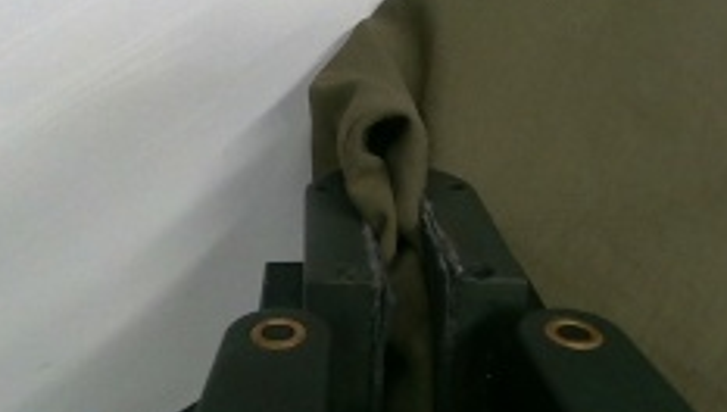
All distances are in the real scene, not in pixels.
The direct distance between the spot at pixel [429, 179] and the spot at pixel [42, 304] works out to 65 mm.
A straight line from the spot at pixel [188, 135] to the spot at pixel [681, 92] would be 89 mm long.
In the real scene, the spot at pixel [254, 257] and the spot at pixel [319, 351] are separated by 50 mm, point to point.
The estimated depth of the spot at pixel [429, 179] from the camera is 98 mm.
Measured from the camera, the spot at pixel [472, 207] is 92 mm away.
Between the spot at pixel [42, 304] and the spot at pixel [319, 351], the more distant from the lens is the spot at pixel [42, 304].
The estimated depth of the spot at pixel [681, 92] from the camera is 124 mm.
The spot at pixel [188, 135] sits 121 mm from the camera.
